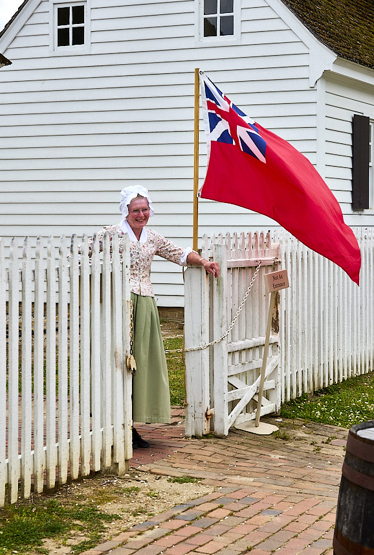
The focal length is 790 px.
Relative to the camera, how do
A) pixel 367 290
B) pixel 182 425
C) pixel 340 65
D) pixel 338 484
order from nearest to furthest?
1. pixel 338 484
2. pixel 182 425
3. pixel 367 290
4. pixel 340 65

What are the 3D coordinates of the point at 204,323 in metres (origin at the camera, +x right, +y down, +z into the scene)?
(0.12, 0.33, 5.65)

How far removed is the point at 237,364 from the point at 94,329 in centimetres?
167

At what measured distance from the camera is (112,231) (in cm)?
553

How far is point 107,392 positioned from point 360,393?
3.59m

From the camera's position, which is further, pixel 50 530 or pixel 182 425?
pixel 182 425

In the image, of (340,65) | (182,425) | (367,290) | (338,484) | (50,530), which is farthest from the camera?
(340,65)

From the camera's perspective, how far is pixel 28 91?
41.4ft

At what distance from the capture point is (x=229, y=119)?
5558 mm

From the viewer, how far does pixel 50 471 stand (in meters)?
4.30

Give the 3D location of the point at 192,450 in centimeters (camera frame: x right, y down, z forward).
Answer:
(4, 118, 539)

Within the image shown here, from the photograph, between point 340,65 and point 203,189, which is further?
point 340,65

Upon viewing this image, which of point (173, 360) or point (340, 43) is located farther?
point (340, 43)

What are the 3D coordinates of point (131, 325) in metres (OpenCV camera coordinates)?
(-0.35, 0.30, 4.96)

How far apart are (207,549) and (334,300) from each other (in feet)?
15.3

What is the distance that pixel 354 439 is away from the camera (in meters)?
3.05

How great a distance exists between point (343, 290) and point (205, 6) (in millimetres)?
5487

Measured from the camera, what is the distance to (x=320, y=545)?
147 inches

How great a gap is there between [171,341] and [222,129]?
5169 mm

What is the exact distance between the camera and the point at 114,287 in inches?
190

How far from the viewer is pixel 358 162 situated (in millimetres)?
11864

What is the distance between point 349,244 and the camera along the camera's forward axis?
5.50 m

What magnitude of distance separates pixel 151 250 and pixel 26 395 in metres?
1.68
